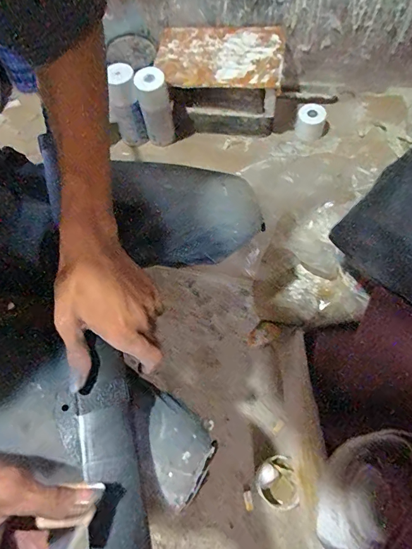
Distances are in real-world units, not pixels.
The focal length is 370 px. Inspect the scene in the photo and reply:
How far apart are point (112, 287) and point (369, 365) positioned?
34.1 centimetres

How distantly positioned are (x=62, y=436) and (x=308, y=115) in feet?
2.612

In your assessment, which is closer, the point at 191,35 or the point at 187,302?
the point at 187,302

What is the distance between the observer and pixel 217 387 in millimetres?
643

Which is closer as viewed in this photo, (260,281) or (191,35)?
(260,281)

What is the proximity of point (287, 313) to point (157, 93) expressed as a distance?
517mm

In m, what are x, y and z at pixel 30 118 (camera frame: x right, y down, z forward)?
(-0.476, -0.423, 1.007)

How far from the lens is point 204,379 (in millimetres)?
650

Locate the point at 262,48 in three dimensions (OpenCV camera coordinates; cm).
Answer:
(11.9, -47.5, 78.1)

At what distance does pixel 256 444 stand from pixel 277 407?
2.68 inches

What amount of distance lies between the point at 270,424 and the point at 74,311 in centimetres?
42.5

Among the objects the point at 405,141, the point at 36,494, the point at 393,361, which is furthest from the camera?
the point at 405,141

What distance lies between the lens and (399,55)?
0.844 metres

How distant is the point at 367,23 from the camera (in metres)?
0.787

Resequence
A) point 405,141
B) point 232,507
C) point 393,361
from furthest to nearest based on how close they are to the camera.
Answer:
point 405,141 → point 232,507 → point 393,361

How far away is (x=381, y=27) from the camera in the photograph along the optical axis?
2.599 ft

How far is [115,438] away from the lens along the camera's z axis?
1.043 feet

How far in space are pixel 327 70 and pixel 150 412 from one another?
880mm

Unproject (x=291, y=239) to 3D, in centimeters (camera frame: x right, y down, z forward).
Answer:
(17.1, -7.0, 74.2)

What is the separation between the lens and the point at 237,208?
1.534ft

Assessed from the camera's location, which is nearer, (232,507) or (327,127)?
(232,507)

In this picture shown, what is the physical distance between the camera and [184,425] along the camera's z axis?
0.351 m

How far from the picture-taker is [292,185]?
0.750 meters
